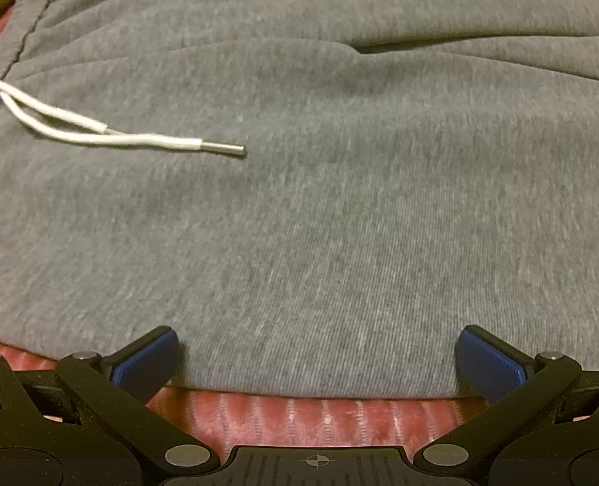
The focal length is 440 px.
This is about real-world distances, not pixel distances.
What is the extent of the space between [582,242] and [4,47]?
51.1cm

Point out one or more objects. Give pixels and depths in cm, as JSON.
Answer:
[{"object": "white drawstring", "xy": [81, 129], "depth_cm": 25.2}]

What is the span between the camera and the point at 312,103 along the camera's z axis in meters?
0.24

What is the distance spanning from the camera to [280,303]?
0.19m

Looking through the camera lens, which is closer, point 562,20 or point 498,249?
point 498,249

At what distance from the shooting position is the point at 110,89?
265mm

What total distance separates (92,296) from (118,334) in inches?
1.06

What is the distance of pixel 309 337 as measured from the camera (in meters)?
0.18

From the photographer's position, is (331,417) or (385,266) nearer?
(331,417)

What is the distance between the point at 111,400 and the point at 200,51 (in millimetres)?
250

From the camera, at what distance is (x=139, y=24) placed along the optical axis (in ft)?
1.01

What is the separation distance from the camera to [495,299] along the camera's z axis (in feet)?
0.60

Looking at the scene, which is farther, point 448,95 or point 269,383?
point 448,95

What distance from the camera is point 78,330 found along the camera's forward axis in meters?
0.18

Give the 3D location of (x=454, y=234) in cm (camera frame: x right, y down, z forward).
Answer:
(7.5, -0.4, 20.2)

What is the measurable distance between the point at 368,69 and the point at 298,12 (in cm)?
7.7

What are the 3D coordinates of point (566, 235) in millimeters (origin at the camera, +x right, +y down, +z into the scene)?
(141, -3, 198)

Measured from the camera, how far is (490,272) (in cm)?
19.0
